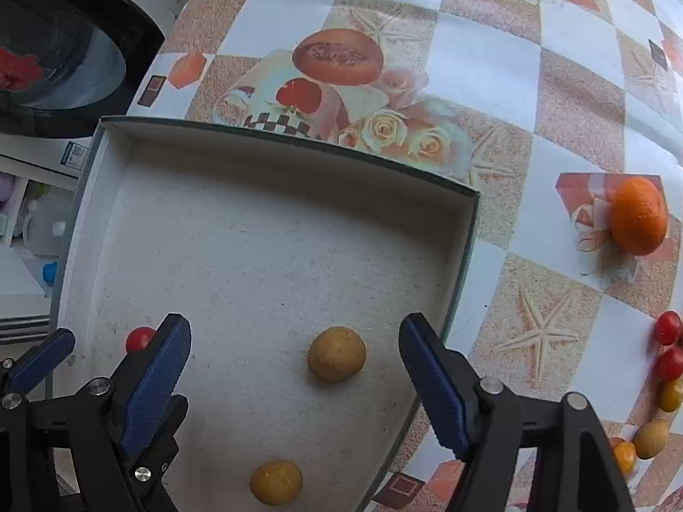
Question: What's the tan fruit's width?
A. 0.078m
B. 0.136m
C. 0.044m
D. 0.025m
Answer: D

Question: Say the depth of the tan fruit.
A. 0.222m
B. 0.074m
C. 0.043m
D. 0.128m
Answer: D

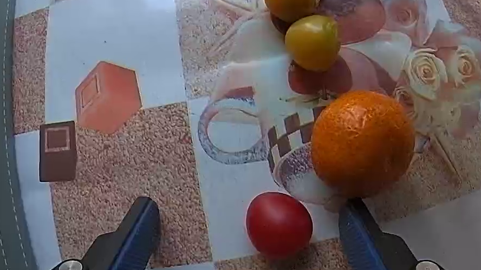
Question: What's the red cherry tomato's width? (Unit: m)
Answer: 0.023m.

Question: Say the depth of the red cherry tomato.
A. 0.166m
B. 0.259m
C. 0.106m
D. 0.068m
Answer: C

